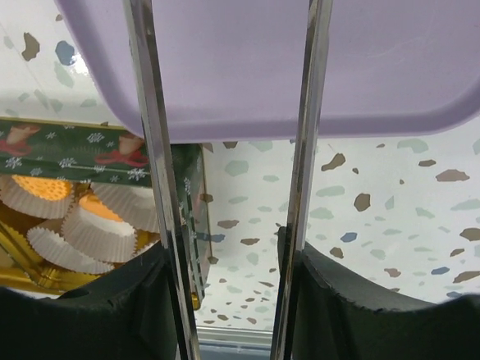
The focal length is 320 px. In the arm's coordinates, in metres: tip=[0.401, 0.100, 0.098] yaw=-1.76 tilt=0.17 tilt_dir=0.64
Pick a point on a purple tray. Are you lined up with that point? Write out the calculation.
Purple tray: at (409, 71)
Where the gripper would land: (249, 140)
Gap right in the picture ~ 0.083 m
Gap up in the picture ~ 0.047 m
Picture right, in the arm's axes = (cos(yaw), sin(yaw)) = (cos(-1.76), sin(-1.76)) = (-0.188, -0.982)
Picture up, in the arm's axes = (-sin(yaw), cos(yaw)) = (0.982, -0.188)
Move = gap right * picture right + gap up * picture up = 0.083 * (-0.188, -0.982) + 0.047 * (0.982, -0.188) = (0.031, -0.090) m
Goal = tip + move = (0.401, 0.100) + (0.031, -0.090) = (0.432, 0.010) m
Length of the move = sqrt(0.031**2 + (-0.090)**2) = 0.095 m
Lined up (within 0.02 m)? 0.095 >= 0.02, so no
